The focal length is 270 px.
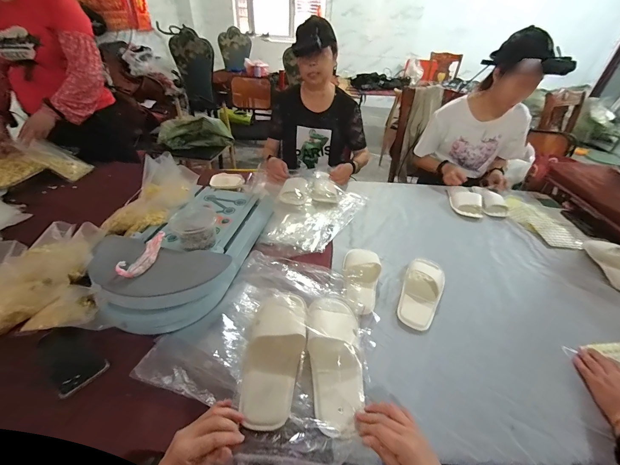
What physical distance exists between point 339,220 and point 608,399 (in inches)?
27.65

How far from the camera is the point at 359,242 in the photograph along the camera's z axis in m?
0.854

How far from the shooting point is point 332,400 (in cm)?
48.7

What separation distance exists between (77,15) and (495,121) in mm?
1597

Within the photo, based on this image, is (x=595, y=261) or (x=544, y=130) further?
(x=544, y=130)

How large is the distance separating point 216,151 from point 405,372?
1.772 metres

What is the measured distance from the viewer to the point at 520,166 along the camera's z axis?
4.210ft

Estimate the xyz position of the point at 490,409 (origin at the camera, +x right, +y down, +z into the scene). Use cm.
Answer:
(34.0, 33.3, 51.3)

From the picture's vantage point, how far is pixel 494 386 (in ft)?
1.820

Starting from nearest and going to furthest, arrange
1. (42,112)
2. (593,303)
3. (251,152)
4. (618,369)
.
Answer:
(618,369)
(593,303)
(42,112)
(251,152)

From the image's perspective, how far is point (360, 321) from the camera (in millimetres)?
628

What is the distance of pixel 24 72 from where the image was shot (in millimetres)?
989

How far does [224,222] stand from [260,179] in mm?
310

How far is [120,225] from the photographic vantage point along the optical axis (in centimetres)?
77.2

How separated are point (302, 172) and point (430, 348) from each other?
0.796 metres

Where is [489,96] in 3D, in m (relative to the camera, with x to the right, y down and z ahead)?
(0.683, -0.517, 1.040)

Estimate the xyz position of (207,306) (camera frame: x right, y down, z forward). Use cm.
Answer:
(-23.1, 16.6, 61.4)

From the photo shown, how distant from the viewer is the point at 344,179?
1.102 m

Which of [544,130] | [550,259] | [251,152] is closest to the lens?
[550,259]

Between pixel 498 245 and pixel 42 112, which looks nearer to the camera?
pixel 498 245

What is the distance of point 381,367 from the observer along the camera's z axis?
550 millimetres

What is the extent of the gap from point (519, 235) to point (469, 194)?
0.223m

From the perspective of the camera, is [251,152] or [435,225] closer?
[435,225]
